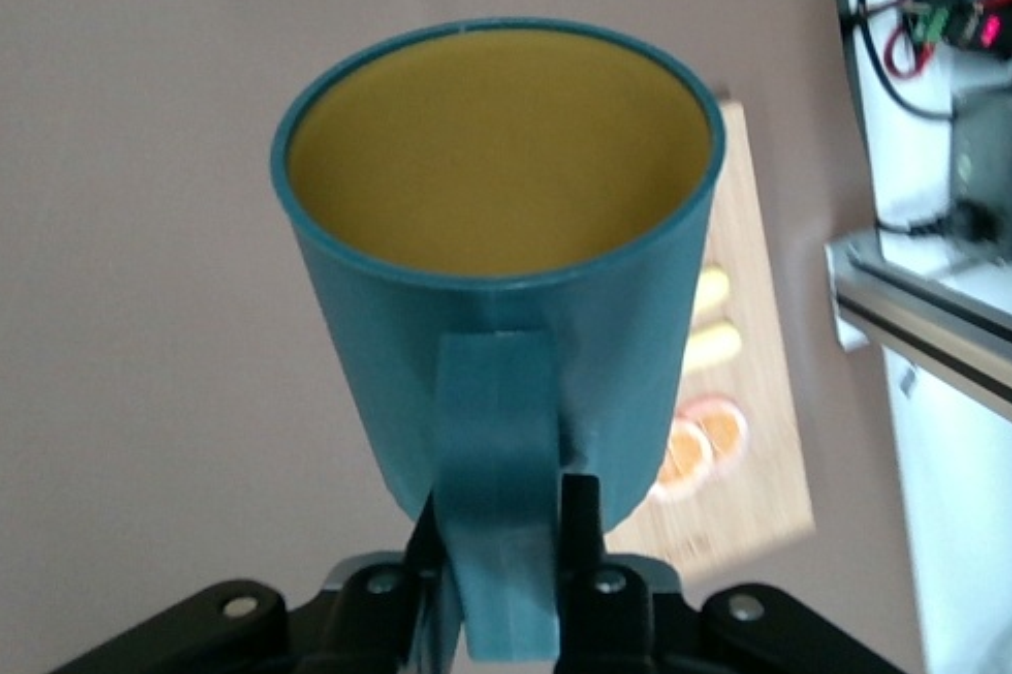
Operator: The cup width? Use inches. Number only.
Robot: 2.7
